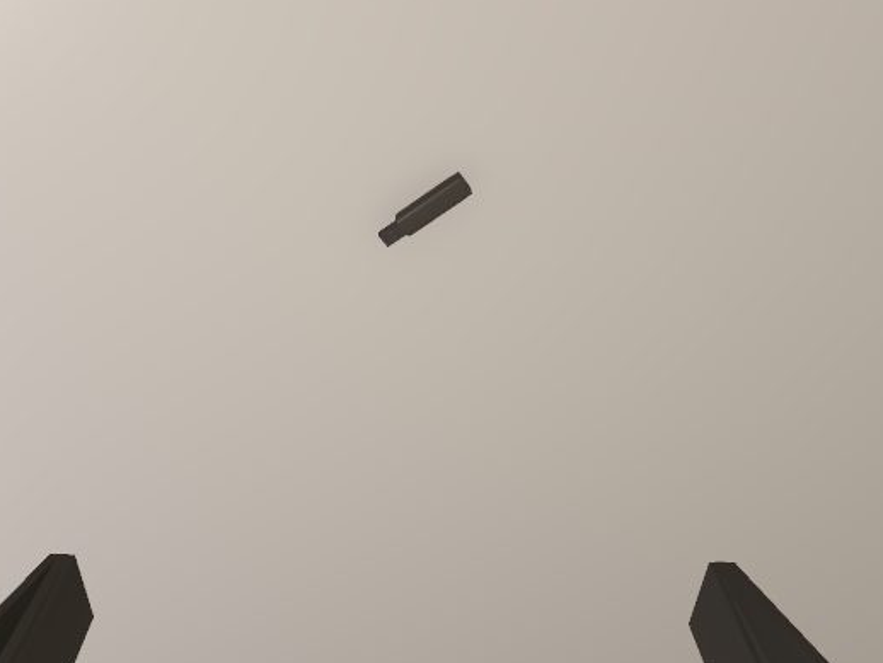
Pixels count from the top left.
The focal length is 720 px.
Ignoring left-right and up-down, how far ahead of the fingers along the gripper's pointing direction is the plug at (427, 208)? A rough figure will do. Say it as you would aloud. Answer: twenty-three centimetres
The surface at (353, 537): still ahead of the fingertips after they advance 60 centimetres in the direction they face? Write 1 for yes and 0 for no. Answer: 0
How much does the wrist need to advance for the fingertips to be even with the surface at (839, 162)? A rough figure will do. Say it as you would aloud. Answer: twenty-four centimetres
